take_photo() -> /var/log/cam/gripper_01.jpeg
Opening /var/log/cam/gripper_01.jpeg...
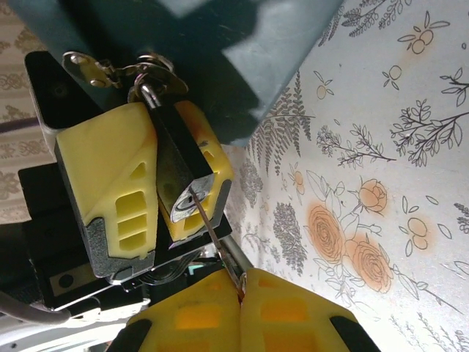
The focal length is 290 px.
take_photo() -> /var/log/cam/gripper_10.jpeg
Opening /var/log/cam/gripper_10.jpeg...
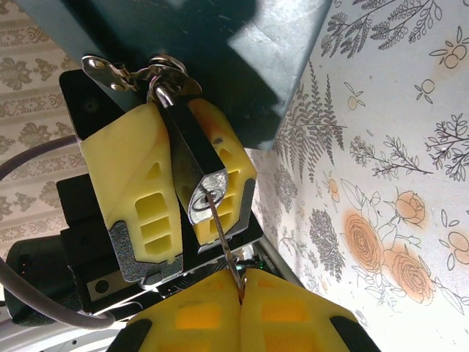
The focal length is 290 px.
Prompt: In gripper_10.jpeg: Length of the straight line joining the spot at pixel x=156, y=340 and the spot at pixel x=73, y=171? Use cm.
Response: approx. 74.7 cm

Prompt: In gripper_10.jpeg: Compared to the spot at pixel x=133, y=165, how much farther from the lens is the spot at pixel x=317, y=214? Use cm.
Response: approx. 15.4 cm

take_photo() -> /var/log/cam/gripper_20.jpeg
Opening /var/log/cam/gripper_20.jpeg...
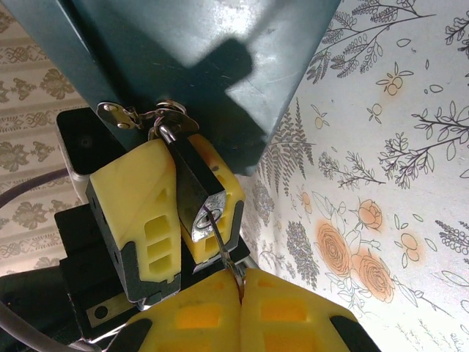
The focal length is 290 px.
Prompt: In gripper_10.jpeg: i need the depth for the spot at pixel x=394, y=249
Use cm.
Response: approx. 15.8 cm

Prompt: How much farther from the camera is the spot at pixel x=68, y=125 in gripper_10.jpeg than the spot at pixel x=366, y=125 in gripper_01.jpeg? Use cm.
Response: 53.8 cm

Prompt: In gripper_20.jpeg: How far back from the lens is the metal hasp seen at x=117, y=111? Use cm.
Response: approx. 10.5 cm

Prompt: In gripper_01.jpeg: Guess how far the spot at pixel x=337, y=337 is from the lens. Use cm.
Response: approx. 5.6 cm

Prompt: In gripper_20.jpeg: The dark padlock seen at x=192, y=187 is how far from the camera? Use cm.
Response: approx. 10.0 cm

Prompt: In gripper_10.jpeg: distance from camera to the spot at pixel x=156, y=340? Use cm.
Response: approx. 5.7 cm

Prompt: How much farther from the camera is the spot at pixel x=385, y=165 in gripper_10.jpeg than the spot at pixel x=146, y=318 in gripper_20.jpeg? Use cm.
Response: 8.5 cm

